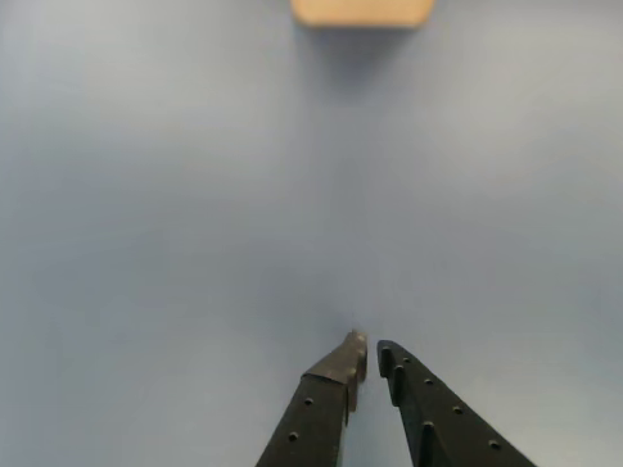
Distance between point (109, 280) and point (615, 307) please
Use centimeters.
14.5 centimeters

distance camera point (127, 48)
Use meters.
0.173 meters

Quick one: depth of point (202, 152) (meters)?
0.166 meters

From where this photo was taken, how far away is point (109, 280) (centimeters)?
16.0 centimeters

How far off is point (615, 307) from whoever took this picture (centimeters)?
14.8 centimeters

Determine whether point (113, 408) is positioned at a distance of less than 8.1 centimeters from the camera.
no

